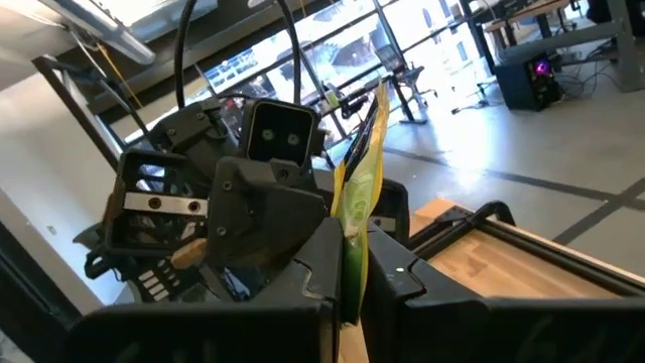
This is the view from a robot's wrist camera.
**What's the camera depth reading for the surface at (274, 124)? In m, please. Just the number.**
0.23

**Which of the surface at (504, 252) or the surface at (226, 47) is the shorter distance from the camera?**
surface at (504, 252)

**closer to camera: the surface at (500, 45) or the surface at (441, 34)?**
surface at (500, 45)

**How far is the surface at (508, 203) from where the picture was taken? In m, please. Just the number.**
2.15

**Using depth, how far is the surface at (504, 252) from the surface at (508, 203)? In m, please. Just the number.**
1.84

